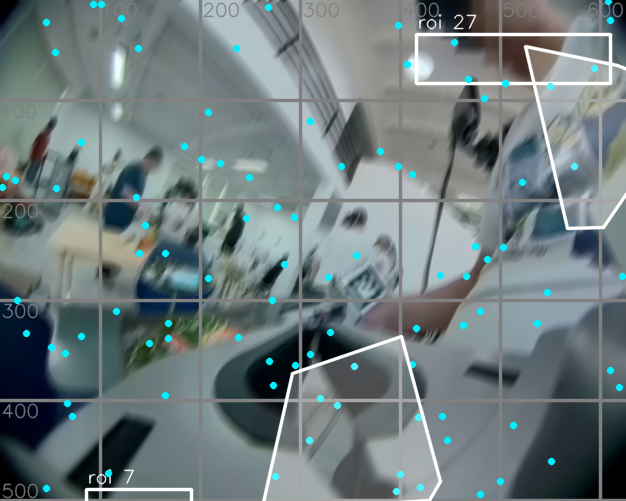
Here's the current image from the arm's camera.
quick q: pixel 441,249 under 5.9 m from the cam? Yes
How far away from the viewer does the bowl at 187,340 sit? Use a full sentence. The bowl at 187,340 has a depth from the camera of 0.27 m.
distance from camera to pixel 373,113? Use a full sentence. The camera sees pixel 373,113 at a depth of 3.49 m.
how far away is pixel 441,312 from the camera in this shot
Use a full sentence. In camera coordinates, pixel 441,312 has a depth of 0.26 m.
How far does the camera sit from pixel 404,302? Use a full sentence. The distance from the camera to pixel 404,302 is 0.28 m.
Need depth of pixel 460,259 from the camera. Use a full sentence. From the lens, pixel 460,259 is about 2.62 m away.
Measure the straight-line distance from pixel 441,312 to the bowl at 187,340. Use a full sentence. The straight-line distance between pixel 441,312 and the bowl at 187,340 is 0.51 m.
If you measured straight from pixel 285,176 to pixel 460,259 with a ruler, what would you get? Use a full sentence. Measured in 3D, the distance from pixel 285,176 to pixel 460,259 is 4.47 m.
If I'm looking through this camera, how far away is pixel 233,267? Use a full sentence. Pixel 233,267 appears at a camera distance of 1.61 m.
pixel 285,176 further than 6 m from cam No
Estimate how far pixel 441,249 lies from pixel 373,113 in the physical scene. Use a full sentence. The straight-line distance between pixel 373,113 and pixel 441,249 is 3.89 m.
